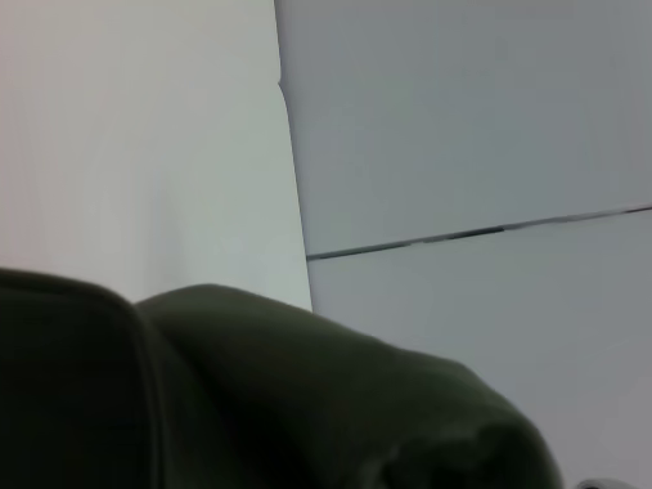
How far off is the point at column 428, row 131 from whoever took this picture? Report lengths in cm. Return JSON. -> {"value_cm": 76.8}
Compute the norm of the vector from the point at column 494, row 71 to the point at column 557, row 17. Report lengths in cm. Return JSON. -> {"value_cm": 7.4}
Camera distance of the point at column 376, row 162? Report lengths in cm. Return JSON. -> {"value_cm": 78.2}
